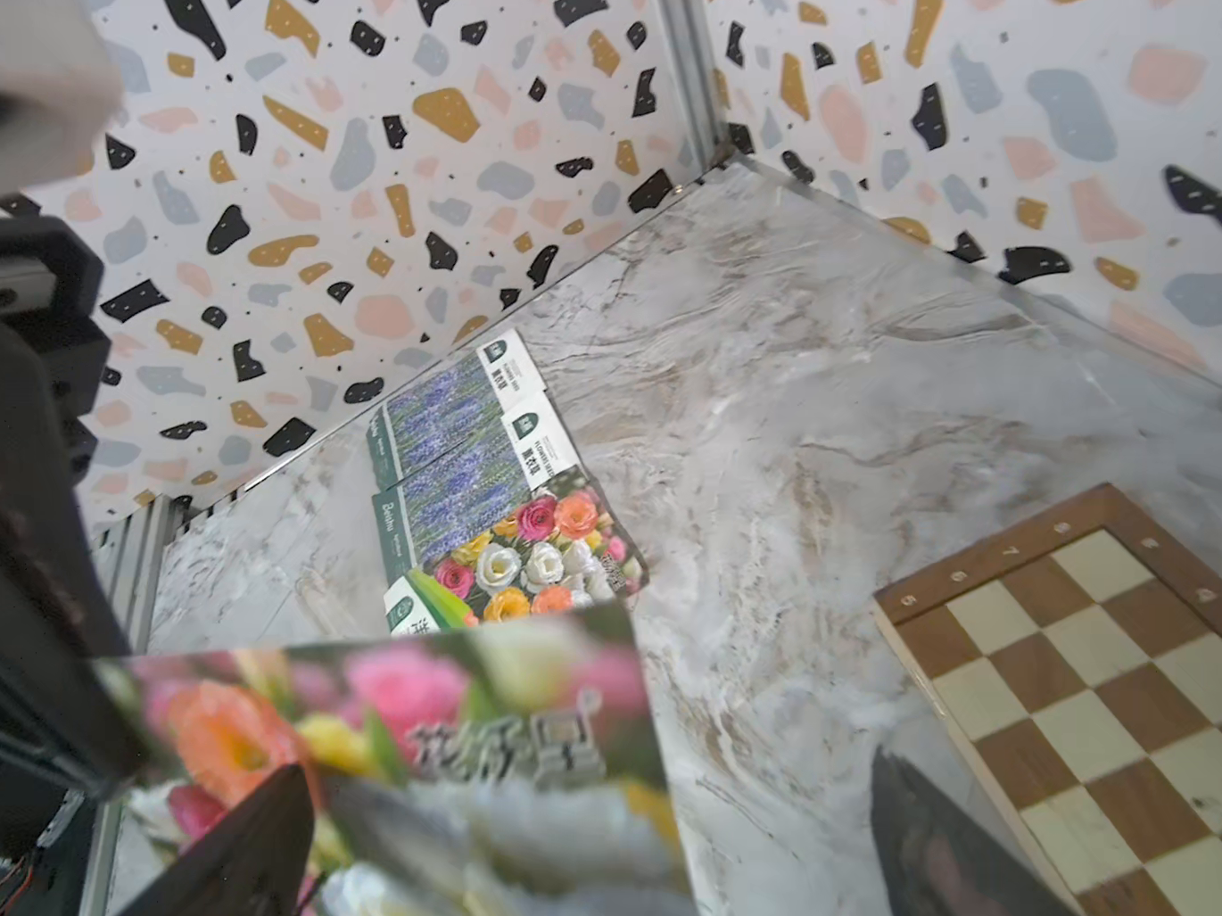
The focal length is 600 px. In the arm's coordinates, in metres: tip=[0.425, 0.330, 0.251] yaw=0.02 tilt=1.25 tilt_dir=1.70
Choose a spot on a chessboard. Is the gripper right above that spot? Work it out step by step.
Chessboard: at (1214, 799)
Where the gripper would land: (596, 793)
Gap right in the picture ≈ 0.163 m
Gap up in the picture ≈ 0.035 m
Picture right, in the arm's axes = (cos(yaw), sin(yaw)) = (cos(0.02), sin(0.02)) = (1.000, 0.020)
Picture up, in the arm's axes = (-sin(yaw), cos(yaw)) = (-0.020, 1.000)
Move = gap right × picture right + gap up × picture up = 0.163 × (1.000, 0.020) + 0.035 × (-0.020, 1.000) = (0.162, 0.038) m
Target = tip + move = (0.425, 0.330) + (0.162, 0.038) = (0.587, 0.368) m
Length of the move = √(0.162² + 0.038²) = 0.166 m
Lined up (within 0.02 m)? 0.166 ≥ 0.02, so no
